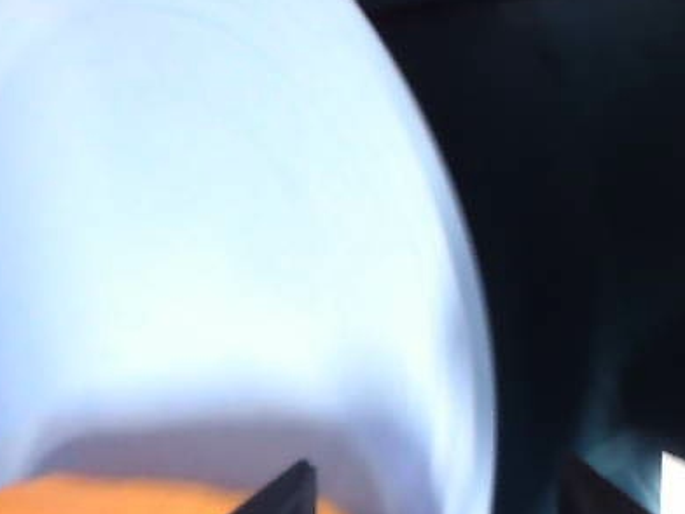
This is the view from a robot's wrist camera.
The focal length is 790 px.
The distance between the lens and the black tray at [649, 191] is 124mm.
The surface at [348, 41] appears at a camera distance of 144mm.
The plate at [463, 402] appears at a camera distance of 140mm.
